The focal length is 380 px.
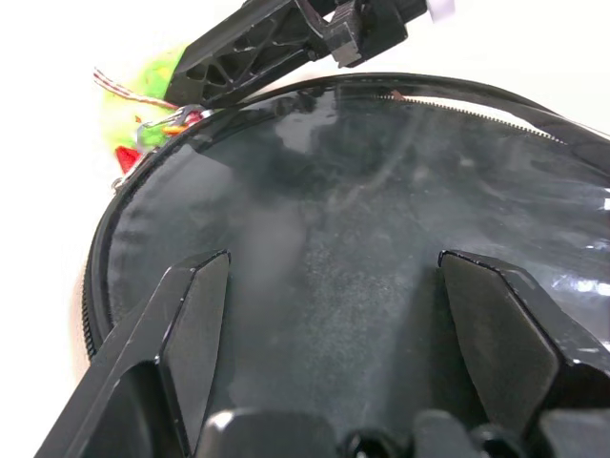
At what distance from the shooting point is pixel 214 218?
12.7 centimetres

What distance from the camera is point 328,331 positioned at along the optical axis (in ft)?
0.320

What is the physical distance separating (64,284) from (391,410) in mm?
102

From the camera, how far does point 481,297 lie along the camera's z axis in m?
0.080

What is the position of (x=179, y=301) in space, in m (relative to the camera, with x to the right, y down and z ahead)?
(-0.022, 0.013, 0.068)

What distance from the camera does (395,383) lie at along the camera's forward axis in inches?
3.48

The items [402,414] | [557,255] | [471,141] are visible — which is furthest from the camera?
[471,141]

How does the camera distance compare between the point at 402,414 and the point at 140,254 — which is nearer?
the point at 402,414

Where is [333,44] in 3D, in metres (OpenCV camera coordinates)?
(0.009, -0.062, 0.124)

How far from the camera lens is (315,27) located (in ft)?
0.414

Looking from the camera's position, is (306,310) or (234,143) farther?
(234,143)

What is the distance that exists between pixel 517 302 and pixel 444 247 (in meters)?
0.046

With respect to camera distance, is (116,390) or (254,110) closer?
(116,390)

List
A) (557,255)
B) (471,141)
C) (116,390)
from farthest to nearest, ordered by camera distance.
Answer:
(471,141) → (557,255) → (116,390)

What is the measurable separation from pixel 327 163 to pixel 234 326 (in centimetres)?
7.1

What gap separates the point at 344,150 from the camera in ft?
0.476

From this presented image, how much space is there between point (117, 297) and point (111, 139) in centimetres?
9.4

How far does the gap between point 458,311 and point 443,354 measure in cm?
1.1

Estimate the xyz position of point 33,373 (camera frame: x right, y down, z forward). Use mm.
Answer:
(-73, 38, 100)

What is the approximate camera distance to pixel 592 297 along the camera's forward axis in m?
0.098

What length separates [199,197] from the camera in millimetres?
134

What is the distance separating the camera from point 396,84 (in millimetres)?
161

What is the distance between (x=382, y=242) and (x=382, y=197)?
2.0 cm
